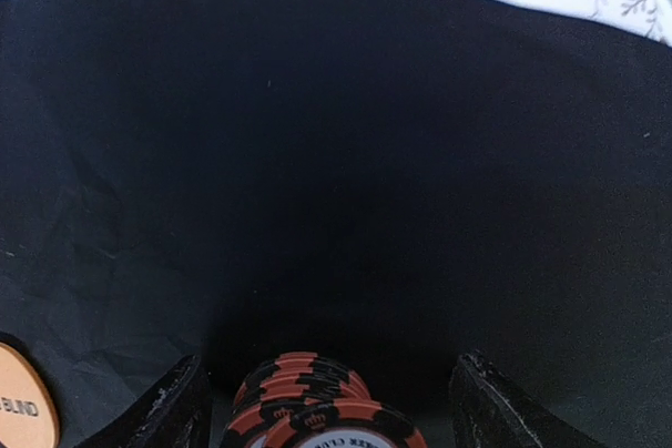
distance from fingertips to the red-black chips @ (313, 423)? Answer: 2.7 centimetres
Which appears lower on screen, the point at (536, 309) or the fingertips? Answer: the fingertips
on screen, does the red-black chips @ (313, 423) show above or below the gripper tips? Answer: below
